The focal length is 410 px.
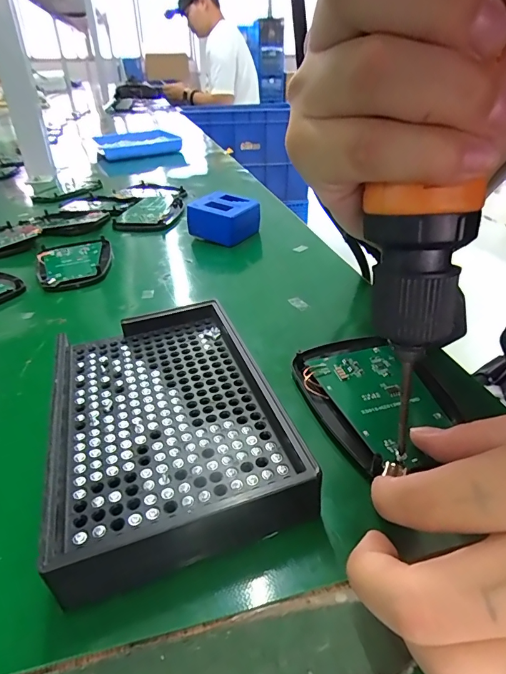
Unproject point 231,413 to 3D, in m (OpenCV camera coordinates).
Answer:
(-0.009, 0.033, 0.180)

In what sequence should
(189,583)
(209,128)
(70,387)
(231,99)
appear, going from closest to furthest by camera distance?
(189,583), (70,387), (209,128), (231,99)

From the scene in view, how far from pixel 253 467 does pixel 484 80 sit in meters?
0.135

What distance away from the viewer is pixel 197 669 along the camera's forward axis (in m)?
0.116

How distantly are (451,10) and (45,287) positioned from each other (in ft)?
1.024

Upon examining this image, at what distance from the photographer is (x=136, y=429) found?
17.5 cm

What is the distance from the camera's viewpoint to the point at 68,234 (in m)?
0.436

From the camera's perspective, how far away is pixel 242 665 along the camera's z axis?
0.116 meters

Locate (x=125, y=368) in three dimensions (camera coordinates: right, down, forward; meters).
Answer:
(-0.065, 0.016, 0.213)

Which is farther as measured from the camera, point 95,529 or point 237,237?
point 237,237

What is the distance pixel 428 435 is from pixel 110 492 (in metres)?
0.121

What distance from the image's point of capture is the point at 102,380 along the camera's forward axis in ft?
0.671

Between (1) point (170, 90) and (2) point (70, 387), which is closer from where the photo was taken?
(2) point (70, 387)

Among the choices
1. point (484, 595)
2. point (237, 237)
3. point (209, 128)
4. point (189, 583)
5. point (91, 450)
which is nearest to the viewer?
point (484, 595)

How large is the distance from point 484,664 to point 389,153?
121mm

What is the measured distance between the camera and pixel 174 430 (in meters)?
0.174

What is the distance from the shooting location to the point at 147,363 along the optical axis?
0.703 feet

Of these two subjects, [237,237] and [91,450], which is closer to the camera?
[91,450]

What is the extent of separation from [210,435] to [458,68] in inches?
5.60

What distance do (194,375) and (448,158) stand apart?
14.1cm

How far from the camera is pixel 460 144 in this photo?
0.336ft

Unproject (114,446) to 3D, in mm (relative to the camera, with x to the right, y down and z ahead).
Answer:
(-57, 45, 169)

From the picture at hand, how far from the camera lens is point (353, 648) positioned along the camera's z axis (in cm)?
11.6
